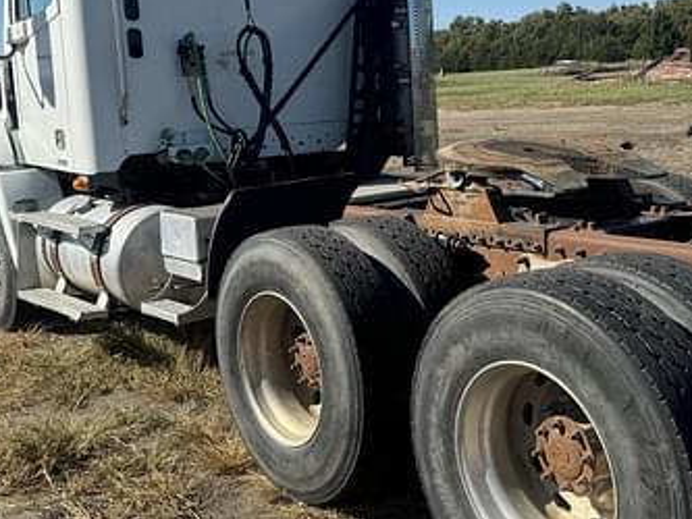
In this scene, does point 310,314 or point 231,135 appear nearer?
point 310,314

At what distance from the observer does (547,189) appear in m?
3.91

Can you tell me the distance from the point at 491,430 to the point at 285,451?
1113 mm

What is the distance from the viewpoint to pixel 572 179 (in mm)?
3939

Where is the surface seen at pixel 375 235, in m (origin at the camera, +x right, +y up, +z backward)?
(0.11, 0.09, -3.86)

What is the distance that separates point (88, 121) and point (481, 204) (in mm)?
2596

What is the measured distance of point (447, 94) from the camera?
38.8 meters

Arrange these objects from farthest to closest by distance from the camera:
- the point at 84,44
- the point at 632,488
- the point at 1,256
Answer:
the point at 1,256, the point at 84,44, the point at 632,488

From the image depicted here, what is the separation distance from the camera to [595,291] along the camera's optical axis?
2655 millimetres

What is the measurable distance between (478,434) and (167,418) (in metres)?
2.23

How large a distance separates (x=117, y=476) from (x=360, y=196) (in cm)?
180

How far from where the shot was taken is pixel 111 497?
4023 millimetres

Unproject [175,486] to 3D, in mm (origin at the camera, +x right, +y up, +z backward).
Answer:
(-645, -869, -4058)

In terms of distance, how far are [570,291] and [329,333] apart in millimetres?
1117

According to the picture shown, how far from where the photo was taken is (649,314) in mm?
2570

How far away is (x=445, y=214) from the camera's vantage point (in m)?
3.98

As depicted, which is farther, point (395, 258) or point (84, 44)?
point (84, 44)

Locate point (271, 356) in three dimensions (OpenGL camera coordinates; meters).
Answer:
(-0.29, -0.38, -4.16)

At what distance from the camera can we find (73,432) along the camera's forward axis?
461 centimetres

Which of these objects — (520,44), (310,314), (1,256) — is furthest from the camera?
(520,44)

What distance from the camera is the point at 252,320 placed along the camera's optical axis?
4.14 metres

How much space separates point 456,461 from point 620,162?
1.87 m

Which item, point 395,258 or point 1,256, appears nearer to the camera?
point 395,258
